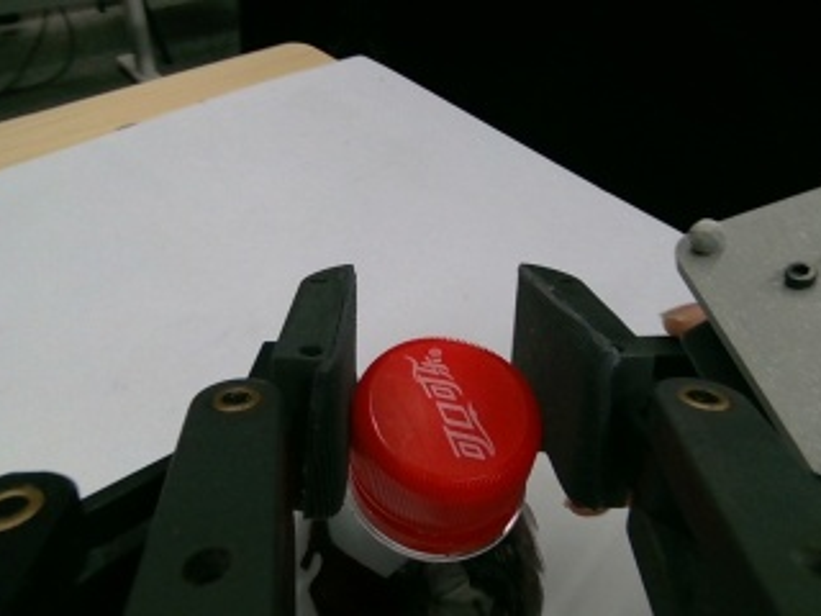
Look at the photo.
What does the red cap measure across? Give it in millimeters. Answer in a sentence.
I'd put it at 27mm.
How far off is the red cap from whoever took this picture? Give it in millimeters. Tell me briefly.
82mm from the camera.
